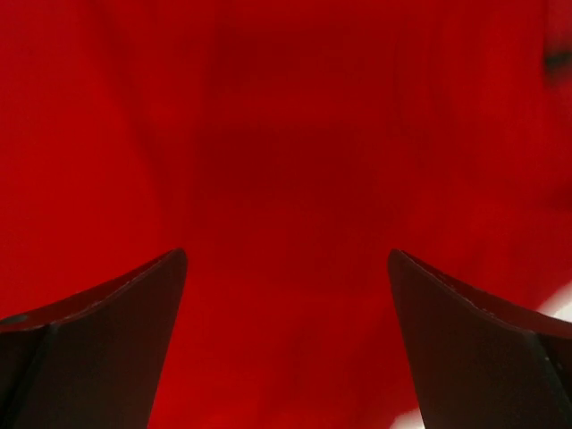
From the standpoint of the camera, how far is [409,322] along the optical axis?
0.413 ft

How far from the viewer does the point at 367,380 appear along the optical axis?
0.23m

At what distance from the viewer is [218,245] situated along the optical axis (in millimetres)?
227

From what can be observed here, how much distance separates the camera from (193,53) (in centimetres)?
20.4

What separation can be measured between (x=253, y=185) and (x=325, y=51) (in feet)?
0.29

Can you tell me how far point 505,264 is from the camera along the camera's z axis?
20.6 centimetres

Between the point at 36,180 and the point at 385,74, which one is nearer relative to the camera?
the point at 385,74

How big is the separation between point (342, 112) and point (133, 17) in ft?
0.45

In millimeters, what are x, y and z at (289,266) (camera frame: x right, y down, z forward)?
(1, 30, 224)

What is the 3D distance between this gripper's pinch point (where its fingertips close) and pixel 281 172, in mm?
78

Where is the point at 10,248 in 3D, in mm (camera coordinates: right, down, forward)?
(-200, 21, 249)

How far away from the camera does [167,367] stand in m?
0.25

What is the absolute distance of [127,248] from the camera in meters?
0.24

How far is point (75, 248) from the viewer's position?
0.794ft

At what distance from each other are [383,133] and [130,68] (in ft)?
0.52

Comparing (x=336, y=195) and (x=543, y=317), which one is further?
(x=336, y=195)

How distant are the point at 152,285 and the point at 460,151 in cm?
17.6

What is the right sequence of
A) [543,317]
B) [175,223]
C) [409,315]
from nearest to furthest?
[543,317] → [409,315] → [175,223]

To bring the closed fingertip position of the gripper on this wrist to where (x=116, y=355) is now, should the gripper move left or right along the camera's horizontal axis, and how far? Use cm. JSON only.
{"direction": "left", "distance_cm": 4.4}

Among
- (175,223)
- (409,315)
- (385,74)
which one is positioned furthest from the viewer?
(175,223)

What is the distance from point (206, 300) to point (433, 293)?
0.551ft

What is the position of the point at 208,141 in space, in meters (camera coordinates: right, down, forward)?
(-0.048, -0.048, 0.214)

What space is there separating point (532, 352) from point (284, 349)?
0.626ft

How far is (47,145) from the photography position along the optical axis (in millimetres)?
228

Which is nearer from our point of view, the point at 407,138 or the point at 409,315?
the point at 409,315

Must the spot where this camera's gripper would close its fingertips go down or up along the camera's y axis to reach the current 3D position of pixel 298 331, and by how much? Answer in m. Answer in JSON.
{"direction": "down", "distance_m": 0.057}

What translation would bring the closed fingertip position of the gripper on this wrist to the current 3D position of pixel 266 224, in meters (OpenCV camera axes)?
(-0.011, -0.014, 0.071)
